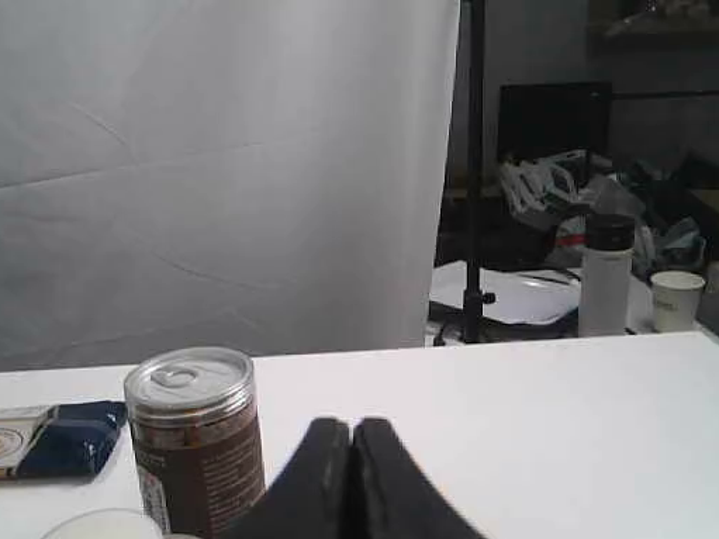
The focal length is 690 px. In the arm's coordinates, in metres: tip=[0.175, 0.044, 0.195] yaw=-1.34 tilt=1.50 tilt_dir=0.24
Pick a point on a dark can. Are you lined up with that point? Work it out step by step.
Dark can: at (193, 442)
Spot straight below the gripper: below the image
Gap right in the image ≈ -0.086 m
Gap up in the image ≈ 0.220 m
Image right, in the arm's axes = (cos(yaw), sin(yaw)) = (cos(-1.34), sin(-1.34)) = (0.229, -0.973)
Image up, in the arm's axes = (-sin(yaw), cos(yaw)) = (0.973, 0.229)
Move = gap right * image right + gap up * image up = -0.086 * (0.229, -0.973) + 0.220 * (0.973, 0.229) = (0.194, 0.134) m
Goal = tip + move = (0.175, 0.044) + (0.194, 0.134) = (0.369, 0.178) m
Length of the move = sqrt(0.194^2 + 0.134^2) = 0.236 m
Lined up (within 0.02 m)? 0.236 >= 0.02, so no
